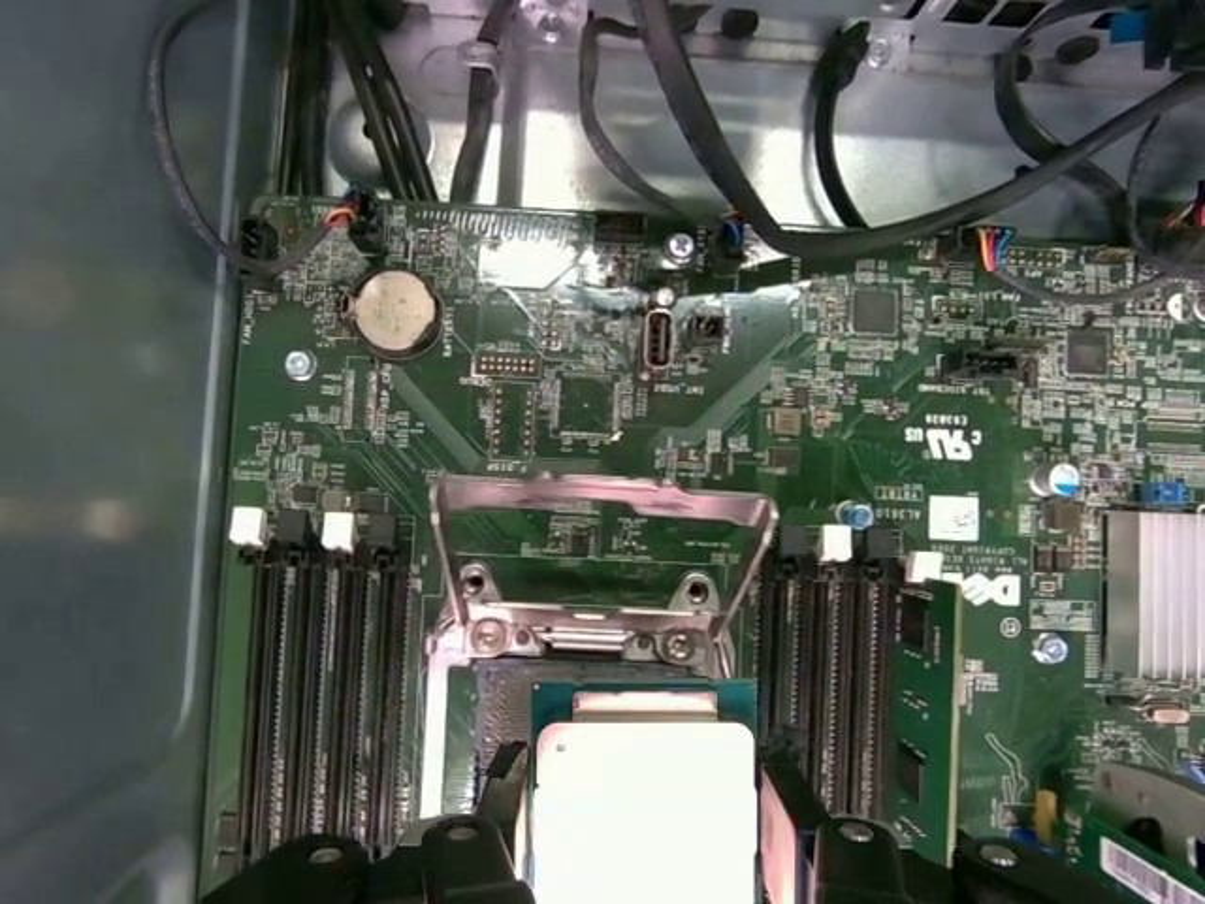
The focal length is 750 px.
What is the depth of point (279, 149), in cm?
20.5
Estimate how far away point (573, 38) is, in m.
0.210
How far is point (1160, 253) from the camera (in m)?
0.192
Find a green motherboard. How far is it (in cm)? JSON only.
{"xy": [917, 405], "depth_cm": 19.5}
